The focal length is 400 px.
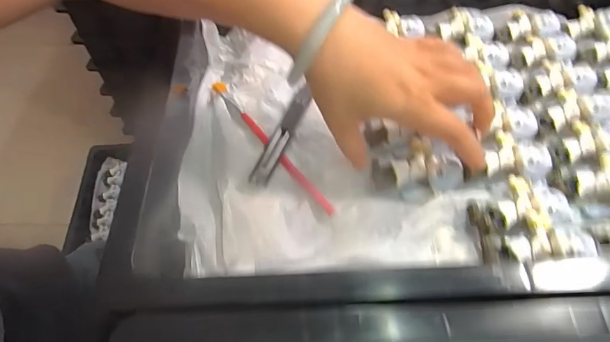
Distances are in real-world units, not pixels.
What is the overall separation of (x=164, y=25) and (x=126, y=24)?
86 millimetres

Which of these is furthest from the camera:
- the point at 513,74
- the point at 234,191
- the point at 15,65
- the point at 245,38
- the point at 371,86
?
the point at 15,65

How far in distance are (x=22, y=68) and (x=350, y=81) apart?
1.748m

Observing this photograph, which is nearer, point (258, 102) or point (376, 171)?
point (376, 171)

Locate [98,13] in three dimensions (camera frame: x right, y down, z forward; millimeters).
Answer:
(-457, -349, 883)

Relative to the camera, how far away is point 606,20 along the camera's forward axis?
1.231ft

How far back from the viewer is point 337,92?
0.246 m

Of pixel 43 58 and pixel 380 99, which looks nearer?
pixel 380 99

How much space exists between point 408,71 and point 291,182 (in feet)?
0.378

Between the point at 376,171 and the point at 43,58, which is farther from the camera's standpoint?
the point at 43,58

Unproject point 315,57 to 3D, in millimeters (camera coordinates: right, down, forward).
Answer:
(6, -67, 235)

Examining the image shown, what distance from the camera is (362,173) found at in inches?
11.86

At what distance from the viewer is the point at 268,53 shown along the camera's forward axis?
0.372 m

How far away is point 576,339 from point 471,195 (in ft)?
0.358

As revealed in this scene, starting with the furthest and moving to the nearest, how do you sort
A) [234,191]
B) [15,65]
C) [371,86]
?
[15,65]
[234,191]
[371,86]

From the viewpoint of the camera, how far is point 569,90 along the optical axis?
0.329 metres

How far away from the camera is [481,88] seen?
24.8 centimetres

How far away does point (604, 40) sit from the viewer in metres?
0.363

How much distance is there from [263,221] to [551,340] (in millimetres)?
200

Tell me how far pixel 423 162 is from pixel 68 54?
1.675m

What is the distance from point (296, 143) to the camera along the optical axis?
1.061 ft

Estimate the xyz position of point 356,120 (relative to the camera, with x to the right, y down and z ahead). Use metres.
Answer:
(0.034, -0.033, 0.259)

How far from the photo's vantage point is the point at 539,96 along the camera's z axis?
342mm
